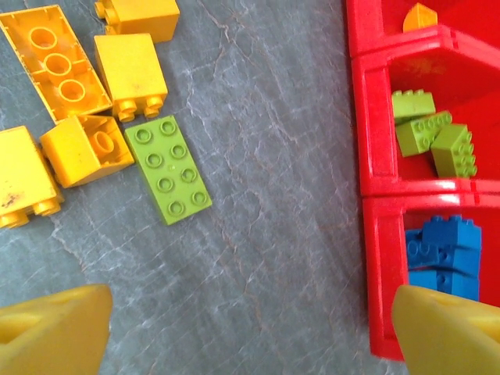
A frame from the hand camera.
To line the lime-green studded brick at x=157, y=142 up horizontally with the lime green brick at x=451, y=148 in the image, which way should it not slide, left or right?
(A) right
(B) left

(B) left

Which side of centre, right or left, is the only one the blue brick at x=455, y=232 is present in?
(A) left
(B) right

(B) right

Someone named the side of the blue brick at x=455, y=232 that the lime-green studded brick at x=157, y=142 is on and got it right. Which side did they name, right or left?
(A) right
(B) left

(B) left

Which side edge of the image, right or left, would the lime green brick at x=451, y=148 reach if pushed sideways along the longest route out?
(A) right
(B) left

(B) left

